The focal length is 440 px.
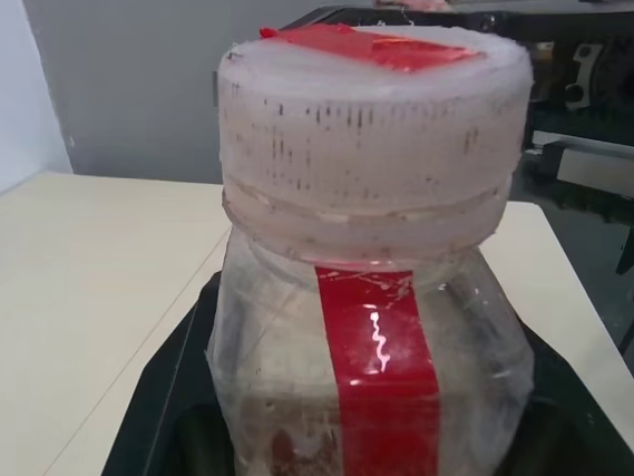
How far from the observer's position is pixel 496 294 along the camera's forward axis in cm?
6.9

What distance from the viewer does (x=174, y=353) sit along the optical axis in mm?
67

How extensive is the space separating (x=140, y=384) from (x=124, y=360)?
1.049ft

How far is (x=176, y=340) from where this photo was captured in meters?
0.069

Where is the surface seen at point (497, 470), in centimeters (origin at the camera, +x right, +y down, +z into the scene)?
(2.7, 3.5, 6.6)

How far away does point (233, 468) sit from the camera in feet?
0.209

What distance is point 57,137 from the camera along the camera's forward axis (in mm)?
758

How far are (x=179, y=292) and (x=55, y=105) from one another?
52.7 cm

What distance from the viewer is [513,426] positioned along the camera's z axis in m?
0.064

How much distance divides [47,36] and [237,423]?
0.817m

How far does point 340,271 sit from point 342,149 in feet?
0.053

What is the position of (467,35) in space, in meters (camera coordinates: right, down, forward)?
(0.022, -0.030, 0.065)

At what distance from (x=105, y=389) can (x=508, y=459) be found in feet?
1.066

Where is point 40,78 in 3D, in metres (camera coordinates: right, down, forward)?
(-0.459, -0.265, 0.707)

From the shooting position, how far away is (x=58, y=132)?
760 mm

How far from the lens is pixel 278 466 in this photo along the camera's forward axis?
0.061m

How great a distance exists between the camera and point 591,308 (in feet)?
1.342
